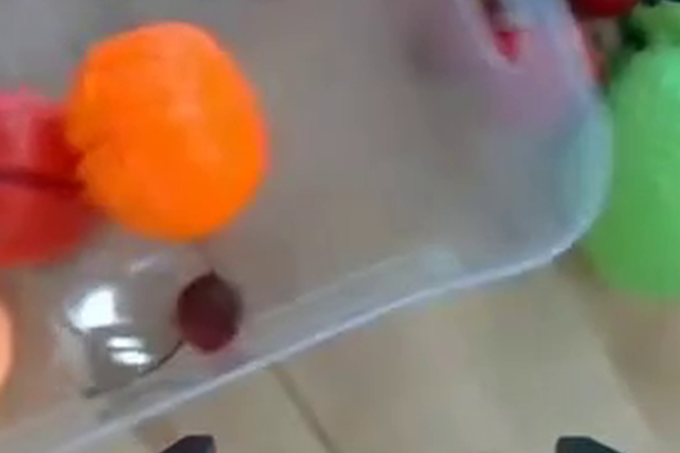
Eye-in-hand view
If we cropped this photo down to only its left half, would the orange ball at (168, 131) still be in it?
yes
Would a robot be mistaken if it reported that the round lime-green toy fruit at (671, 237) appears right of the orange ball in the camera image?
no
